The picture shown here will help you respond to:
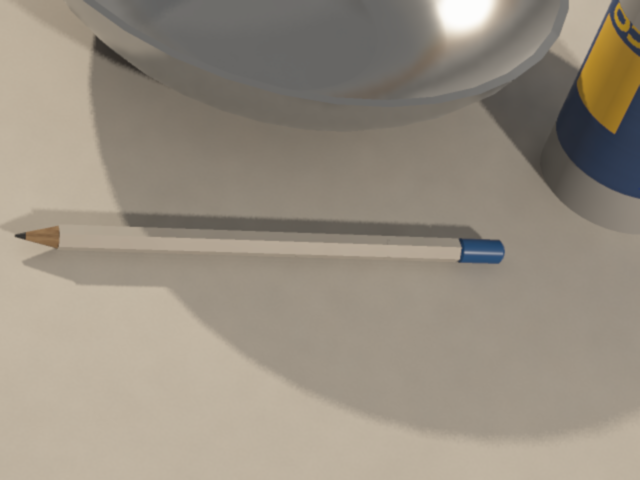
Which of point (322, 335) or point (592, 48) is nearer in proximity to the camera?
point (322, 335)

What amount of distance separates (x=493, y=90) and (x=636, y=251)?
7.3 centimetres

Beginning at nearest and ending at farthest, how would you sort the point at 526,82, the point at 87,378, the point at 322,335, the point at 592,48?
1. the point at 87,378
2. the point at 322,335
3. the point at 592,48
4. the point at 526,82

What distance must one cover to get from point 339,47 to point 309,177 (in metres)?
0.063

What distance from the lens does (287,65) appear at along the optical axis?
53.8 centimetres

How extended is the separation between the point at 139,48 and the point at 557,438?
158 millimetres

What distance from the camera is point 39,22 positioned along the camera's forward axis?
20.76 inches

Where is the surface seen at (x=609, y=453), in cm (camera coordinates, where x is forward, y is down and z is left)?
(45.9, 5.8, -7.9)

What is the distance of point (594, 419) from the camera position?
0.466 m

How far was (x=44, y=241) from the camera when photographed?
0.455m

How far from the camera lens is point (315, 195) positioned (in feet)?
1.650

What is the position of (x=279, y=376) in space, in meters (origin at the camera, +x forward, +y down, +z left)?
(0.448, 0.036, 0.011)

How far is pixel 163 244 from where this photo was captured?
1.523 ft

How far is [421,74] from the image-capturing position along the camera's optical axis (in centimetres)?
54.6

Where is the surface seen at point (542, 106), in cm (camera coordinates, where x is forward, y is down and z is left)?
(56.5, -4.5, -7.5)

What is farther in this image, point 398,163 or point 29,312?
point 398,163

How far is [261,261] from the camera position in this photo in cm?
47.7

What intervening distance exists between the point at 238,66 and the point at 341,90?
1.33 inches

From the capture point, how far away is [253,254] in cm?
47.5

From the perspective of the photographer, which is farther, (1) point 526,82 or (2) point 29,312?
(1) point 526,82

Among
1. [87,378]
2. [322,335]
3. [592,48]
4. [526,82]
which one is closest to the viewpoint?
[87,378]

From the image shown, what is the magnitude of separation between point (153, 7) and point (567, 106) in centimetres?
13.6

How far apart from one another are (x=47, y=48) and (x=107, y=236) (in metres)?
0.088
